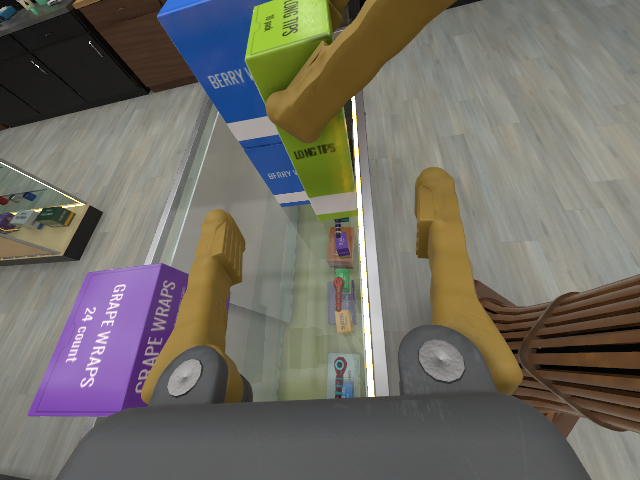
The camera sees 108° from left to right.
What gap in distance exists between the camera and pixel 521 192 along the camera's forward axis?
141.8 centimetres

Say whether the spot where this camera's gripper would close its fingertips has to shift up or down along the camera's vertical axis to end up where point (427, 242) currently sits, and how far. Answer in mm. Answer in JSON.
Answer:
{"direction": "down", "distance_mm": 18}

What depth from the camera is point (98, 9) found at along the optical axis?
88.80 inches

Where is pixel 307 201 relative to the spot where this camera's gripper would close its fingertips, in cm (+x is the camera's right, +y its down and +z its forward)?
(-2.6, -6.1, 34.0)

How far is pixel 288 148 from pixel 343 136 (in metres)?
0.04

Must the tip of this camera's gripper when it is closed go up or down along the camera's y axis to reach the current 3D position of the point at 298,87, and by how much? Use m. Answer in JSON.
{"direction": "up", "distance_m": 0.051}

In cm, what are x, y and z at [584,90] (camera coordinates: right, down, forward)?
(184.1, -104.1, 162.8)

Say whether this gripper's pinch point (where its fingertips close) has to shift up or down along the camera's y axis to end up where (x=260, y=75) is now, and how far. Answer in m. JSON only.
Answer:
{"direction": "up", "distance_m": 0.060}

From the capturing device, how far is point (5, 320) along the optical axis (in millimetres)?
1896

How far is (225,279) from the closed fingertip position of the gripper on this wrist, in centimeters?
6.3

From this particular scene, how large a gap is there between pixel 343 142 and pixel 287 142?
35mm

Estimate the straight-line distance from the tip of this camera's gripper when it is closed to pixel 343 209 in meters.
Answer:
0.09

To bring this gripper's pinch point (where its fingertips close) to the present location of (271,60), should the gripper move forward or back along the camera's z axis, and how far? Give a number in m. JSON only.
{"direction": "back", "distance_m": 0.030}

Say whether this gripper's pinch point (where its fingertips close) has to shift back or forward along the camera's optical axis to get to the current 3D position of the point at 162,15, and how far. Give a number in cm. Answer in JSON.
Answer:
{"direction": "forward", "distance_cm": 8.2}

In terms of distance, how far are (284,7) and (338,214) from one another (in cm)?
14.5

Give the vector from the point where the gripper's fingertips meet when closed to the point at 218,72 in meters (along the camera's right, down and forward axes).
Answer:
(-0.113, -0.169, 0.124)

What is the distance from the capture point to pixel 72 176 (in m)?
2.60

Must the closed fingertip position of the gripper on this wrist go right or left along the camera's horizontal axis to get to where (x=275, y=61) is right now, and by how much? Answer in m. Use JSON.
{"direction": "left", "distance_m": 0.021}

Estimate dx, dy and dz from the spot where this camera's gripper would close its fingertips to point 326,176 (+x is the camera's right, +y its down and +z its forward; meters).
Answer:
(0.004, -0.030, 0.040)

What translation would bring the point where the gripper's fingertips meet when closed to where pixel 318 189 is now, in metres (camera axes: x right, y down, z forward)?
(-0.002, -0.024, 0.053)
